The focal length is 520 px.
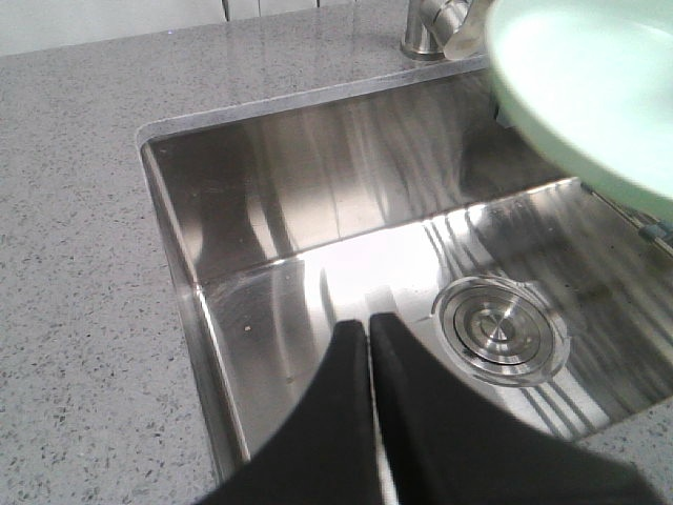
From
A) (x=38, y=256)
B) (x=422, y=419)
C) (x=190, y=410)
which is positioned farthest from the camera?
(x=38, y=256)

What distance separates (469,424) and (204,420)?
212 mm

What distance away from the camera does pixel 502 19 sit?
0.948 feet

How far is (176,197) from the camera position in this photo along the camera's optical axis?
435 mm

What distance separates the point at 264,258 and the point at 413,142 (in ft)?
0.694

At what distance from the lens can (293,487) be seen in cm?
6.2

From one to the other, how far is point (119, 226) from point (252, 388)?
210 millimetres

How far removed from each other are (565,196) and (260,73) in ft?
1.329

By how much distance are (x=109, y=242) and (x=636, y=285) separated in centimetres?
52.3

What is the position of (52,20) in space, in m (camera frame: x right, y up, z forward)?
(-0.258, 0.199, 0.498)

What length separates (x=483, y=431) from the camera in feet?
0.227

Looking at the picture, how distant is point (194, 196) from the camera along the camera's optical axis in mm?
458

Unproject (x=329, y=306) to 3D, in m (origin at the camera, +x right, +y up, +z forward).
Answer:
(0.007, -0.081, 0.541)

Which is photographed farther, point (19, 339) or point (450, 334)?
point (450, 334)

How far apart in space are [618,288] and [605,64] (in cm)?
35.3

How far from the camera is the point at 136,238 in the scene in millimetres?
347

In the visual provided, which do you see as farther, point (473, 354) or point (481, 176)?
point (481, 176)

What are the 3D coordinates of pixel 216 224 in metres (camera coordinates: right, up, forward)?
(-0.109, 0.005, 0.529)

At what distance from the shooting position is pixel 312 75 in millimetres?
524

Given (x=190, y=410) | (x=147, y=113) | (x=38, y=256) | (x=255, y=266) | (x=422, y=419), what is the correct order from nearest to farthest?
(x=422, y=419)
(x=190, y=410)
(x=38, y=256)
(x=147, y=113)
(x=255, y=266)

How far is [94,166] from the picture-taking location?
404mm

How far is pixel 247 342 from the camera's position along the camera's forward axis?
1.651 feet
